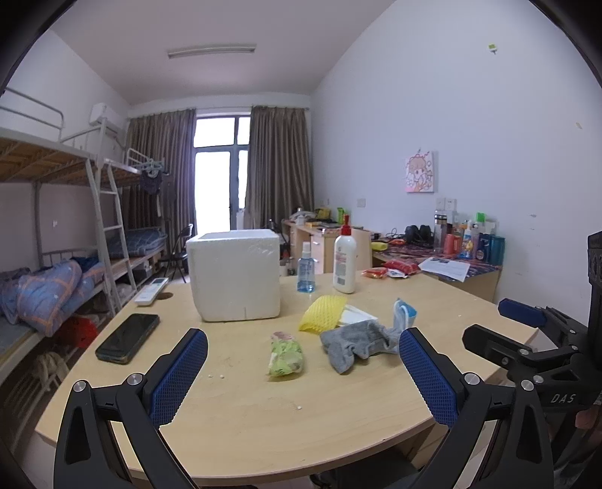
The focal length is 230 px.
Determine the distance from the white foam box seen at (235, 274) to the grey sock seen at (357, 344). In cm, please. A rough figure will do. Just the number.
24

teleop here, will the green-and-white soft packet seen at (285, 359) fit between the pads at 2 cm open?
No.

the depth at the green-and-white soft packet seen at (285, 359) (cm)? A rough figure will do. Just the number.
28

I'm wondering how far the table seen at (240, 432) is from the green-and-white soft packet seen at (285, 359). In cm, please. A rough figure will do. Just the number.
11

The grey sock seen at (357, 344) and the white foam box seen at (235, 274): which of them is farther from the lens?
white foam box

